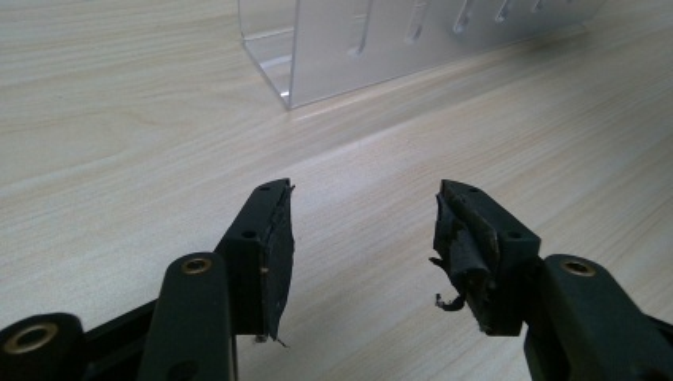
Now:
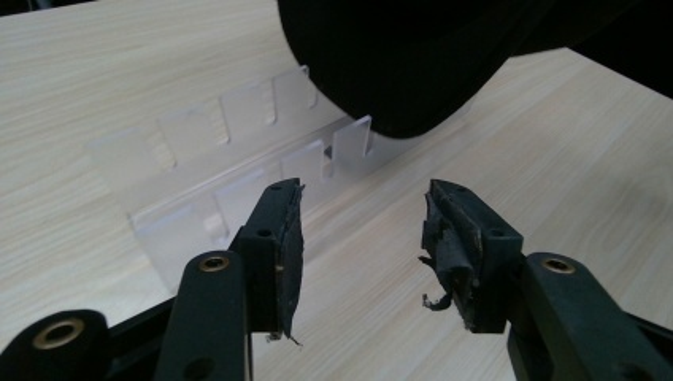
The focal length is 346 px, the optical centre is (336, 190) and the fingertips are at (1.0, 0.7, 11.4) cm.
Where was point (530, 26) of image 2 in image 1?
out of view
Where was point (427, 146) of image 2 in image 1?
[546, 42]
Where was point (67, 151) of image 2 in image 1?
out of view
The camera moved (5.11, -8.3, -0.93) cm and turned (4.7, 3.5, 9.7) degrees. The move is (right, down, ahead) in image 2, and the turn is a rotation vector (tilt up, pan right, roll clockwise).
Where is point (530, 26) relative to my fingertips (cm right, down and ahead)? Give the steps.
In image 1: out of view, so can't triangulate
Depth ≈ 13.9 cm
Right of the camera ≈ 7.9 cm
Down from the camera ≈ -6.7 cm
Offset = (right, down, depth) − fingertips = (7.9, -6.7, 13.9) − (1.0, 0.7, 11.4) = (6.9, -7.4, 2.5) cm
Between the fingers? no
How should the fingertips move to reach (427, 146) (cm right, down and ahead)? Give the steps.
In image 1: (546, 42)
Lens distortion: small
Corrected for the turn = (546, 42) rotated by (-4.7, -3.5, -9.7) degrees = (488, 49)
Shift in y = 49 − 146 = -97 px
Pixels from centre = 49 − 190 = -141 px
Depth = (focal length × move down − pixels from centre × move ahead) ÷ shift = (346 × (-8.3) − (-141) × (-0.93)) ÷ (-97) = (-2871.8 − 131.13) ÷ (-97) = -3002.93 ÷ (-97) = 31.0 cm
Right of the camera = (x − centre x) × depth ÷ focal length = (427 − 336) × 31.0 ÷ 346 = 8.2 cm
Down from the camera = (y − centre y) × depth ÷ focal length = (146 − 190) × 31.0 ÷ 346 = -3.9 cm
Offset = (right, down, depth) − fingertips = (8.2, -3.9, 31.0) − (1.0, 0.7, 11.4) = (7.2, -4.6, 19.6) cm
Between the fingers? no
